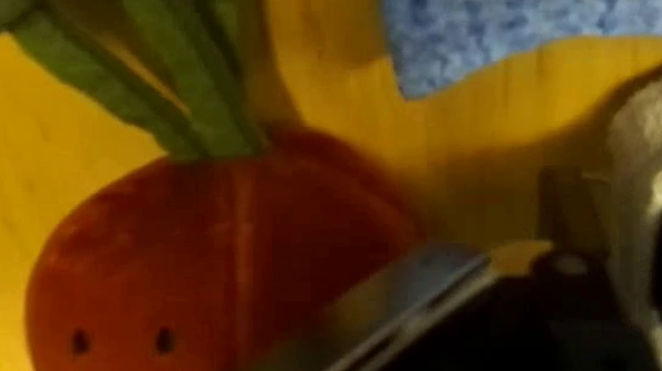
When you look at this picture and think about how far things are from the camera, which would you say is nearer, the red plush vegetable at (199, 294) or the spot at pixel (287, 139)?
the red plush vegetable at (199, 294)
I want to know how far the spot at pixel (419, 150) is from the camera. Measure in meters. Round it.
0.18 m
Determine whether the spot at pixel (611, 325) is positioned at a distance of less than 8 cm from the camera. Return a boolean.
false
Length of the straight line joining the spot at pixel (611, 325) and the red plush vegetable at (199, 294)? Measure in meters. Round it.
0.08 m
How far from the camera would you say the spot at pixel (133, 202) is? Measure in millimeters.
163 mm
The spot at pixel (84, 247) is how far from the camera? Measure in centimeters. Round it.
16 cm
